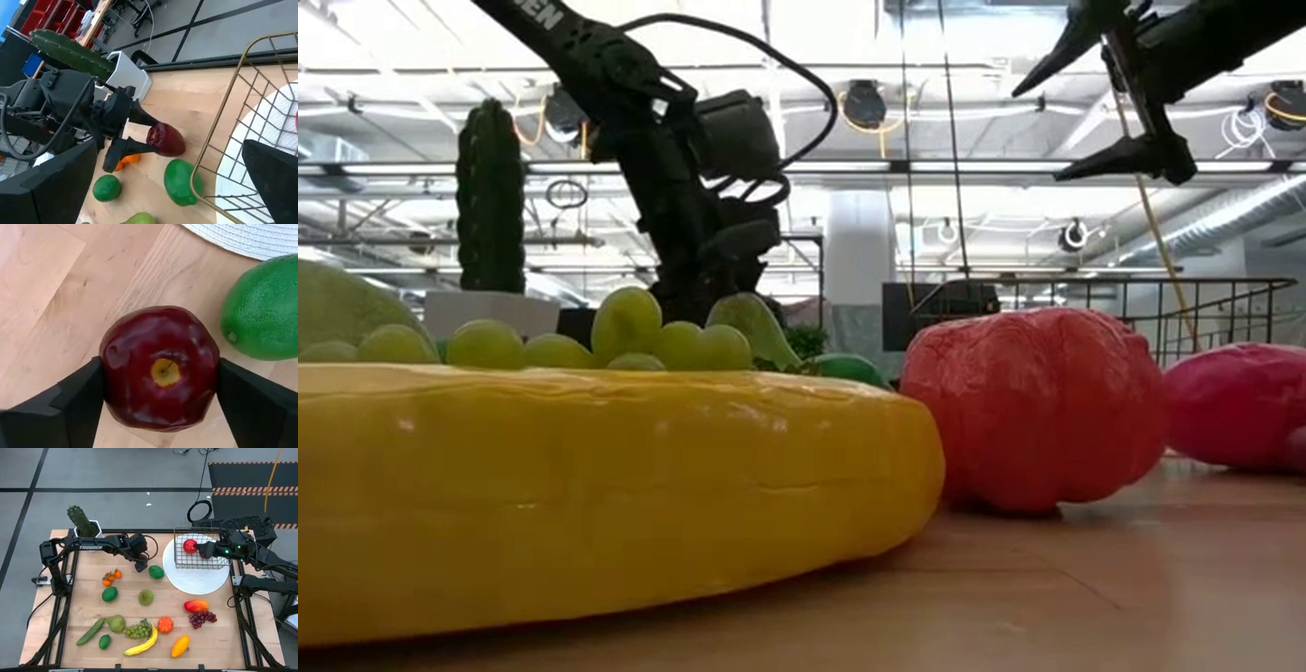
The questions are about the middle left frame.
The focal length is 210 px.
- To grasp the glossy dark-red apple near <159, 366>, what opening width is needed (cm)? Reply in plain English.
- Best guess: 5.1 cm.
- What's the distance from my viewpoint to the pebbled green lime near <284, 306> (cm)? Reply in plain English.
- 11.7 cm, roughly.
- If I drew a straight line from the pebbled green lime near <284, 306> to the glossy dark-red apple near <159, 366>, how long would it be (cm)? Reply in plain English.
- approx 8.3 cm
